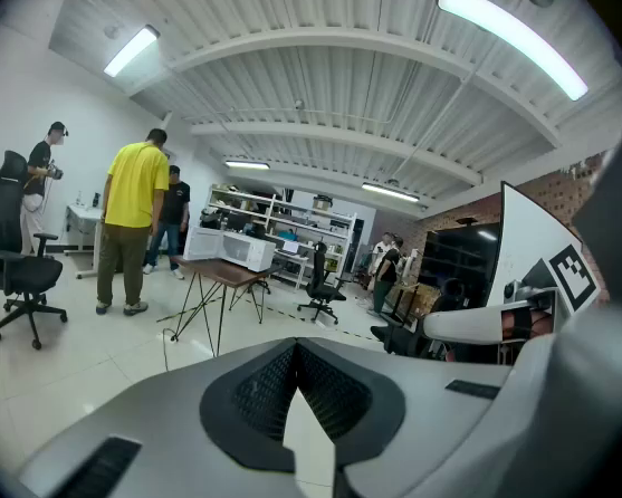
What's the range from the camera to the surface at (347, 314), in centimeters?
304
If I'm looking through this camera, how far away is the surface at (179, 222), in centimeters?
215
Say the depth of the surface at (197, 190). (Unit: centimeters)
354
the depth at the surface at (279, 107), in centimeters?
206
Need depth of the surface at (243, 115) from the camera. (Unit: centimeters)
232
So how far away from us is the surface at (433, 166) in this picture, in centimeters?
218
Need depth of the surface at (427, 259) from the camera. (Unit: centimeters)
207
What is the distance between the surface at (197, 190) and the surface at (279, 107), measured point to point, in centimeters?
287
